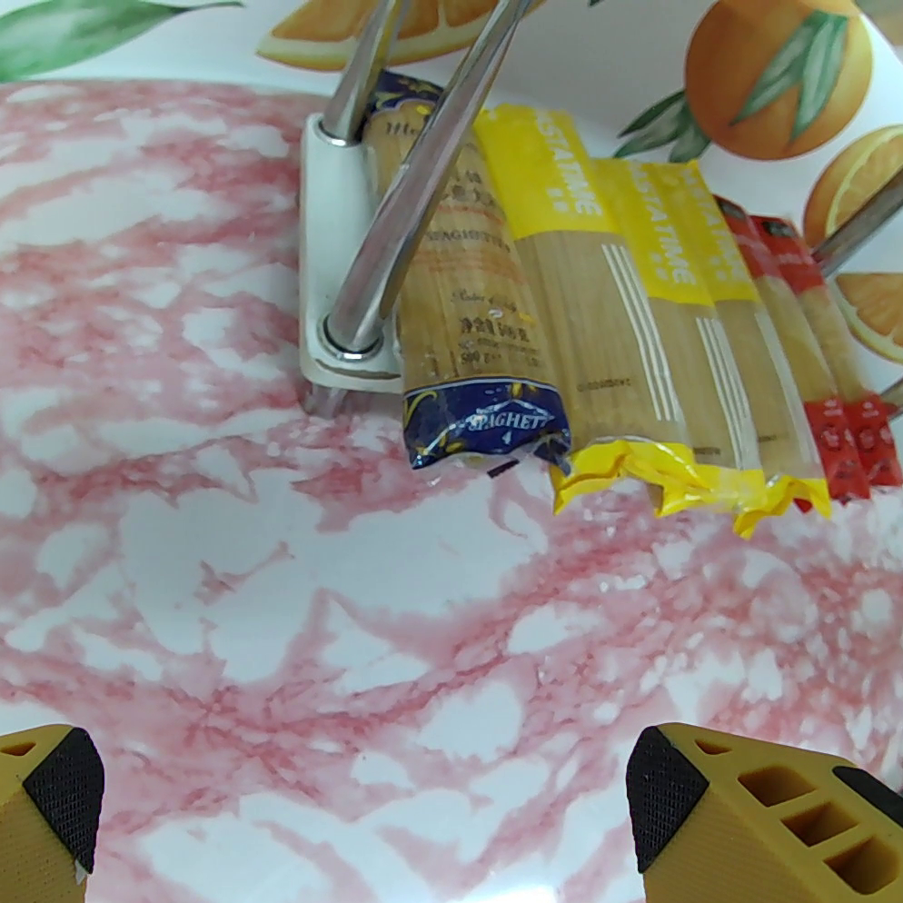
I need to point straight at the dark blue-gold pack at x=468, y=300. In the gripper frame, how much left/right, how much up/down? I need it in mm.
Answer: right: 59 millimeters / up: 32 millimeters
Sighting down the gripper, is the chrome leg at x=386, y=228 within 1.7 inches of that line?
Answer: no
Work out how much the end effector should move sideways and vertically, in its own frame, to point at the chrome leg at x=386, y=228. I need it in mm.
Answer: right: 21 millimeters / up: 65 millimeters
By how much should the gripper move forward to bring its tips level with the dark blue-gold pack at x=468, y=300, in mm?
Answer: 192 millimeters
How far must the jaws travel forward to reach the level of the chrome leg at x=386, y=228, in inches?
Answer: 6.2 inches
